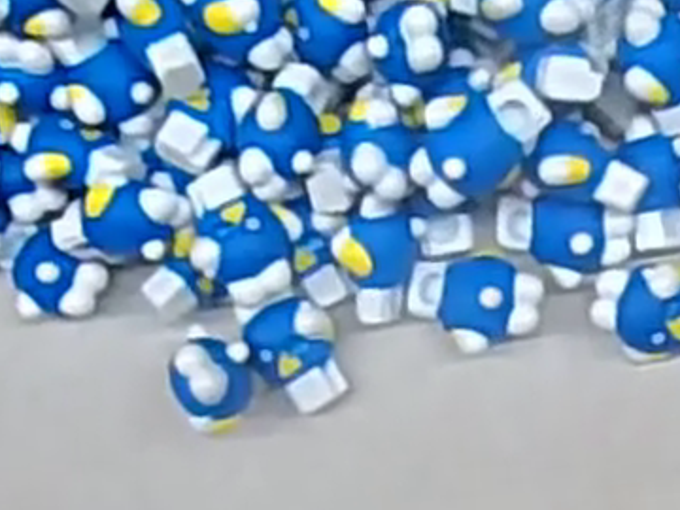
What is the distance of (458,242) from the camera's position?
238 mm

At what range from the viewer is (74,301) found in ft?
0.811

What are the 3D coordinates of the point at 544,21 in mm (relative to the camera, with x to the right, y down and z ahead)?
(31, -35, 214)

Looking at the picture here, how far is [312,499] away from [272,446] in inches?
0.44

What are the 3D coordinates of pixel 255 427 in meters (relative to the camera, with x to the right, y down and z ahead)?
(-0.014, 0.029, 0.243)

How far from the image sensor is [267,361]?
0.236 m

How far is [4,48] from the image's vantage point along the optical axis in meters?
0.236

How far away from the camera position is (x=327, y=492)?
239mm

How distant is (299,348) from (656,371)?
58 millimetres

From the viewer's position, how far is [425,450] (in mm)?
238

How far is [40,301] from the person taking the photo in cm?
24.8

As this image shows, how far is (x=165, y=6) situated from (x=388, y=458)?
0.266 feet

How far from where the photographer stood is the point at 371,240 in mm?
234

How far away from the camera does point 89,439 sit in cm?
25.2

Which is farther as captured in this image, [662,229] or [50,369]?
[50,369]

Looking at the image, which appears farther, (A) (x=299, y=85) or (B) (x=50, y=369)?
(B) (x=50, y=369)

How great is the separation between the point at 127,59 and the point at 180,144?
1.7 centimetres

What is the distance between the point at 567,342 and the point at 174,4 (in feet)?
0.272

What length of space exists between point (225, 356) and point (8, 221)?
49 mm

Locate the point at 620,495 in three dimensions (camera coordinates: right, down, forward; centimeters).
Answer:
(4.5, 3.9, 22.8)
